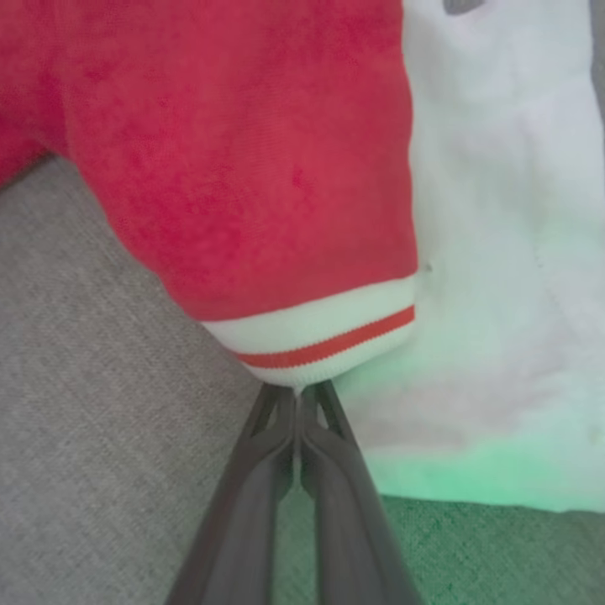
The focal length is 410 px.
Q: The garment at pixel <223, 110> remains still. In the picture, must the striped cuff travel down or up to get to it?
A: Up.
Q: Does the striped cuff measure less than 40 mm in width?
A: Yes.
